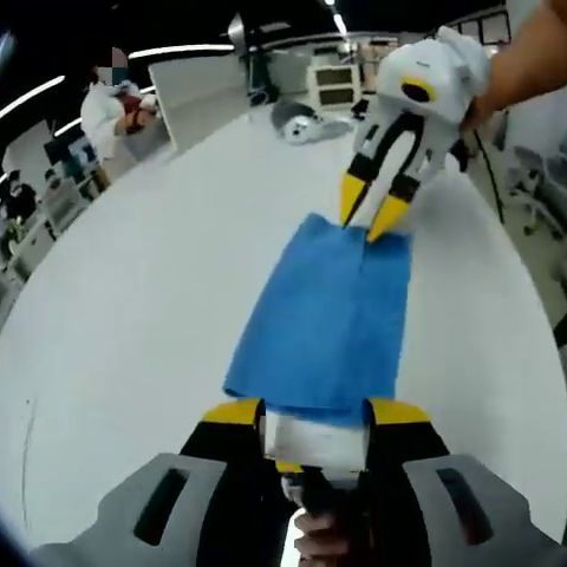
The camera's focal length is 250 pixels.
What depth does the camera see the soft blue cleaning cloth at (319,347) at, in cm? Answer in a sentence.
The camera is 16.6 centimetres from the soft blue cleaning cloth at (319,347).
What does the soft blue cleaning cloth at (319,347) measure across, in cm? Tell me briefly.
About 11.2 centimetres across.
